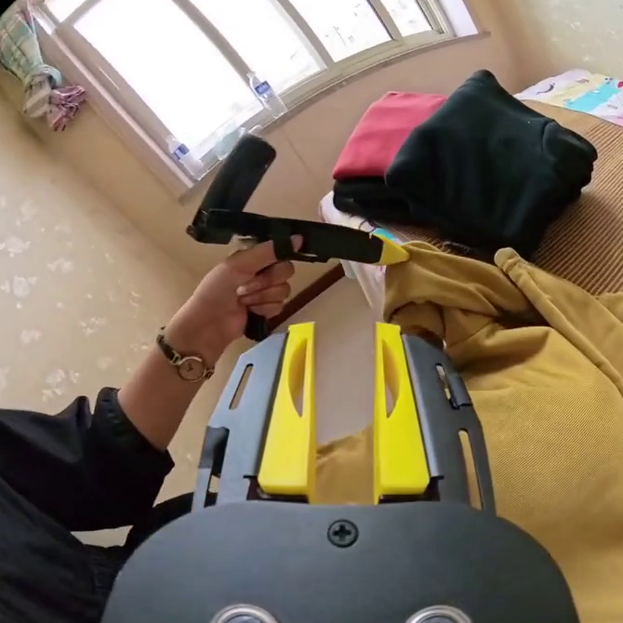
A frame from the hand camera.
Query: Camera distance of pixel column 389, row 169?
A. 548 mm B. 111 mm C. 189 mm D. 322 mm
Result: D. 322 mm
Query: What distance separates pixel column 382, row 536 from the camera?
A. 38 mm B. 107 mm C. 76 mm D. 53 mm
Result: A. 38 mm
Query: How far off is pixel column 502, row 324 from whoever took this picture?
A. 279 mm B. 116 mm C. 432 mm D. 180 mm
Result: D. 180 mm
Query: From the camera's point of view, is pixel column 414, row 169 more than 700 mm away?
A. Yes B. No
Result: B. No
